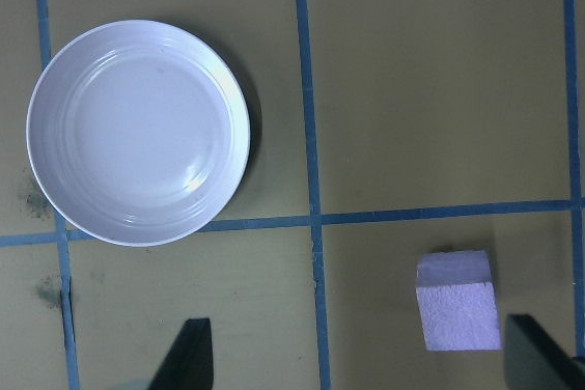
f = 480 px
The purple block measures 5.8 centimetres across.
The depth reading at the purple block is 38.3 centimetres.
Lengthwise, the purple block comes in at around 8.3 centimetres.
